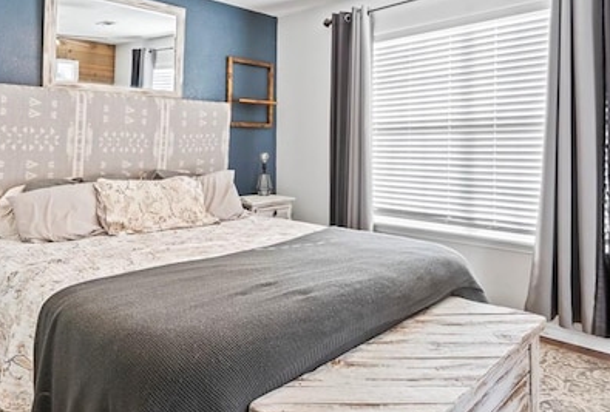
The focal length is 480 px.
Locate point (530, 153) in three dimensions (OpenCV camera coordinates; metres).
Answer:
(1.50, -0.36, 3.28)

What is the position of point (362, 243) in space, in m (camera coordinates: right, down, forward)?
(0.31, 0.20, 2.72)

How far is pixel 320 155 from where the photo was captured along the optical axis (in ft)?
14.9

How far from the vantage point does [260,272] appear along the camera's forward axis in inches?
82.1

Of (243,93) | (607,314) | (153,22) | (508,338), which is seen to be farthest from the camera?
(243,93)

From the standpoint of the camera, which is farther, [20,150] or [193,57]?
[193,57]

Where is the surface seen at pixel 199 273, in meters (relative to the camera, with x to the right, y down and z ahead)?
(-0.45, 0.28, 2.03)

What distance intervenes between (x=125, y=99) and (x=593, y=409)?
11.1ft

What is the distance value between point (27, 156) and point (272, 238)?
169 centimetres

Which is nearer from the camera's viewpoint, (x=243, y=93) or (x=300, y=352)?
(x=300, y=352)

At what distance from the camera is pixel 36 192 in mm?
2724

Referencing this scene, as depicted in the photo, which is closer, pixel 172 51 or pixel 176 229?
pixel 176 229

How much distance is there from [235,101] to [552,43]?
2.61 meters

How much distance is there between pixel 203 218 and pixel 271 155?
1746mm

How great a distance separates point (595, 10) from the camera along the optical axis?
2.78 metres

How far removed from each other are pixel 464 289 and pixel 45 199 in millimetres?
2355

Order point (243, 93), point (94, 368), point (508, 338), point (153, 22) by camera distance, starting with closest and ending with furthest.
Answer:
point (94, 368) < point (508, 338) < point (153, 22) < point (243, 93)

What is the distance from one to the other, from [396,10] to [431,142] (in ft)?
3.73

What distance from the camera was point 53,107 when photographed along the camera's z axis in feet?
10.1

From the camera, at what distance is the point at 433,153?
12.5ft

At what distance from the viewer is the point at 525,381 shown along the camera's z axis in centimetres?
207

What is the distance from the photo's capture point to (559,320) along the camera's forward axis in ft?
10.2

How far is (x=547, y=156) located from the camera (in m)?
3.04
